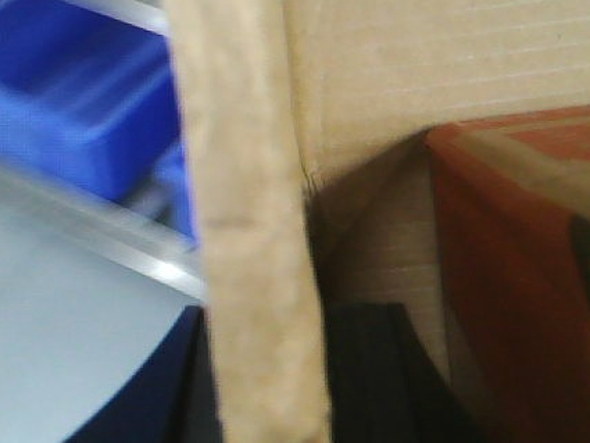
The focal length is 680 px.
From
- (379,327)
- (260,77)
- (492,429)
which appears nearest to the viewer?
(260,77)

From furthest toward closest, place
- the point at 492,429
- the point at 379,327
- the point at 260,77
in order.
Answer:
the point at 492,429, the point at 379,327, the point at 260,77

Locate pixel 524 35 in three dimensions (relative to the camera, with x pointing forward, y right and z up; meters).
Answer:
(0.229, 0.077, 0.063)

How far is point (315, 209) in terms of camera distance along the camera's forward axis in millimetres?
226

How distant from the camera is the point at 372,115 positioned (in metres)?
0.228

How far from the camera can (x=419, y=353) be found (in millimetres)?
90

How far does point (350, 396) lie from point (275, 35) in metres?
0.042

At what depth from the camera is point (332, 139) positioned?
22.6 cm

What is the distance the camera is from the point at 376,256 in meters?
0.231

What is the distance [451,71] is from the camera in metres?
0.230

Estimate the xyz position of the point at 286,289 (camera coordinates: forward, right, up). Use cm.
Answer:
(6.8, -0.1, -0.7)

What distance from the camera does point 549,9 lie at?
22.8 cm

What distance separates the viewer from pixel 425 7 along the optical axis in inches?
8.77

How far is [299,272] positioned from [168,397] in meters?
0.025

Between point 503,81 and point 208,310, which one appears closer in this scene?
point 208,310

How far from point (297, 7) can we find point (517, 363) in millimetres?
128

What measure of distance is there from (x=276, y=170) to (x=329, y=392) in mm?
27

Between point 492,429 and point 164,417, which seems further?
point 492,429

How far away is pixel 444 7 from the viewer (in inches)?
8.83

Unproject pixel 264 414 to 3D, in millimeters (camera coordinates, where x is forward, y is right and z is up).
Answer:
(68, -3, -18)

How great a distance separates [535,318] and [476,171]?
0.110ft

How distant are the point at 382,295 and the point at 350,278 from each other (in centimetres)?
1.2
